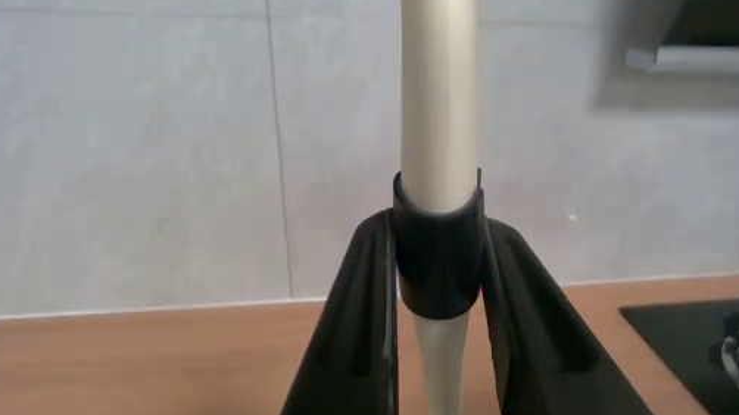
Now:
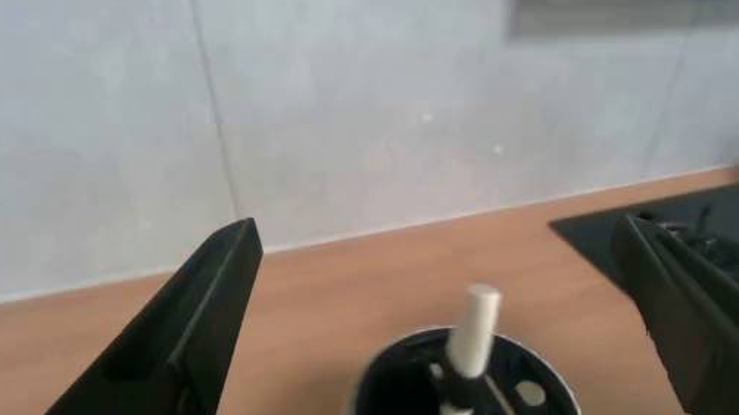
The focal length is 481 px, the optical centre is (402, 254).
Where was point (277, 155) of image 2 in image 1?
[338, 202]
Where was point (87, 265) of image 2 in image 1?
[141, 287]
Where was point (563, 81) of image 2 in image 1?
[654, 157]
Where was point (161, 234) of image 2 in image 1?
[214, 266]
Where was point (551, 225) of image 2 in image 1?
[623, 313]
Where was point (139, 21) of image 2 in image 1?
[222, 61]
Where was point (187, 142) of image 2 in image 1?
[252, 179]
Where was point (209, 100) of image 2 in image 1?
[279, 142]
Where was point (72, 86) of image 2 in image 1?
[153, 116]
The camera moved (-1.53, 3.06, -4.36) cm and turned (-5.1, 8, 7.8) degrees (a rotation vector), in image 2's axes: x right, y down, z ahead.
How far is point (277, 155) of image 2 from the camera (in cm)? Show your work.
In image 1: (338, 202)
Lens distortion: small
Without the rotation = (338, 202) rotated by (5.1, -8, -7.8) degrees = (257, 170)
Parallax in x = 257 - 277 = -20 px
Pixels from centre = 257 - 402 = -145 px
Depth = (focal length * move right - pixels from centre * move ahead) / parallax = (481 * (-1.53) - (-145) * (-4.36)) / (-20) = (-735.93 - 632.2) / (-20) = -1368.13 / (-20) = 68.4 cm
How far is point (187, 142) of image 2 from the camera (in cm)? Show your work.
In image 1: (252, 179)
Lens distortion: small
Without the rotation = (252, 179) rotated by (5.1, -8, -7.8) degrees = (159, 156)
Parallax in x = 159 - 187 = -28 px
Pixels from centre = 159 - 402 = -243 px
Depth = (focal length * move right - pixels from centre * move ahead) / parallax = (481 * (-1.53) - (-243) * (-4.36)) / (-28) = (-735.93 - 1059.48) / (-28) = -1795.41 / (-28) = 64.1 cm
